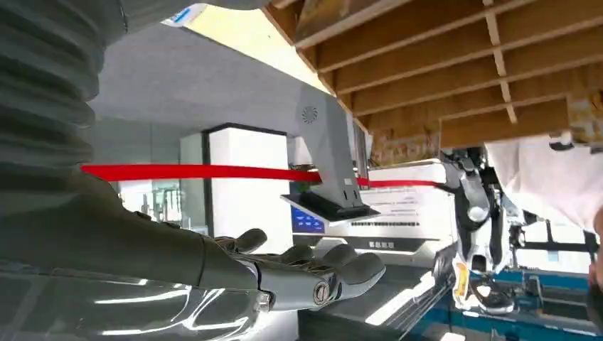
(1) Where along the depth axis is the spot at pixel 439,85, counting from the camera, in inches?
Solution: 7.3 in.
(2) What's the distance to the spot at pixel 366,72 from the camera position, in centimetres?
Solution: 18.8 cm.
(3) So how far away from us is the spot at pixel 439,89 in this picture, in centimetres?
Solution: 18.5 cm.
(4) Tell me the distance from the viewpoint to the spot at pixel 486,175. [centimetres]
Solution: 175.1 cm.
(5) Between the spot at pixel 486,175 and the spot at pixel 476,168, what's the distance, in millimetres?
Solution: 94 mm.
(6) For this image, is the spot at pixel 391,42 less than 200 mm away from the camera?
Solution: Yes.
